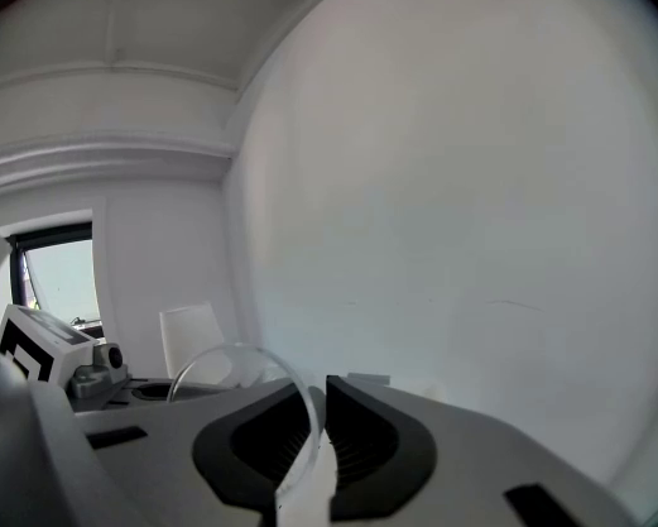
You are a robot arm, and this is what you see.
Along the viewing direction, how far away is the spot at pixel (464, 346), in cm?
Approx. 36.5 cm

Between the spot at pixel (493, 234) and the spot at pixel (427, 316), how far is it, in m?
Approx. 0.239 m

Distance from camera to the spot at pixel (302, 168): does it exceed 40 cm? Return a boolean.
True

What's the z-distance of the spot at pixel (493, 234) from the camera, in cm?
Approx. 32.3 cm

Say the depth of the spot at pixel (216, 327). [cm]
Approx. 37.2 cm

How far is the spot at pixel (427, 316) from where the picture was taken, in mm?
Approx. 430 mm

